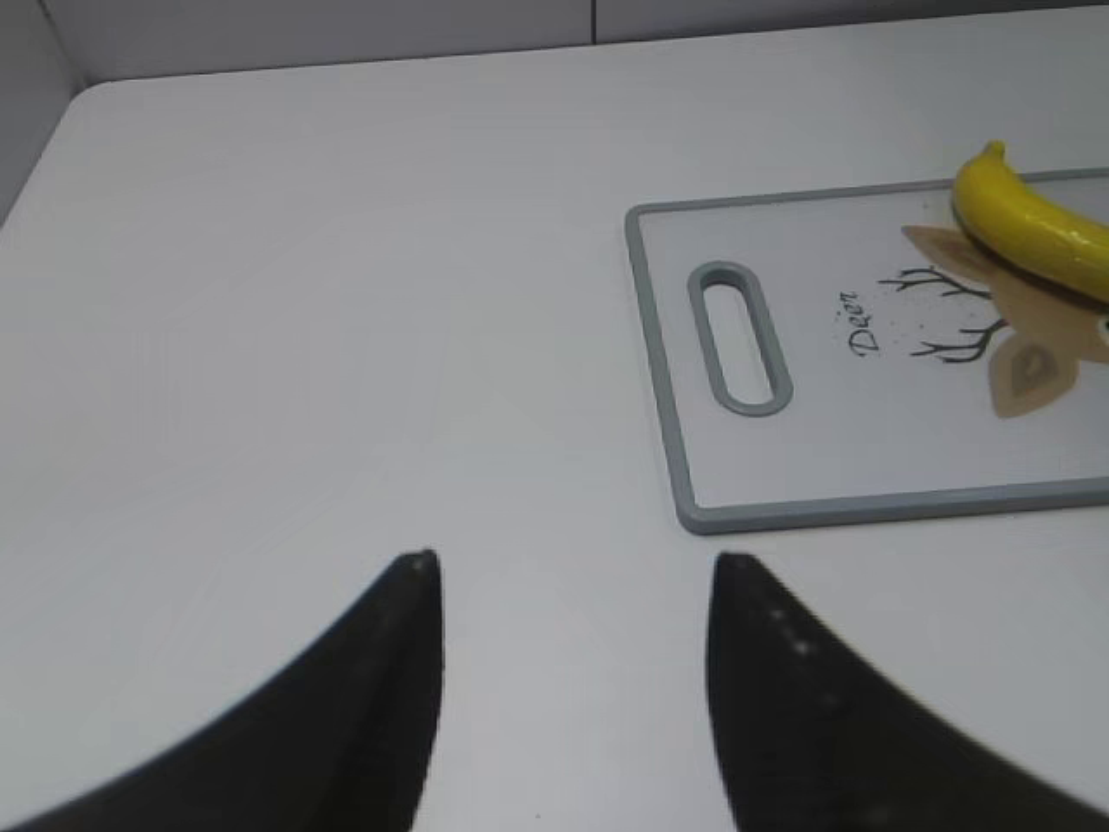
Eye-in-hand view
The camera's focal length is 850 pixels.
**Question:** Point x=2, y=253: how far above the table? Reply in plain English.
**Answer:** Measured up from the table, point x=2, y=253 is at 0 millimeters.

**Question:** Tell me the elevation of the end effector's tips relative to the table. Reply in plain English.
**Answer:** The fingertips are 224 millimeters off the table.

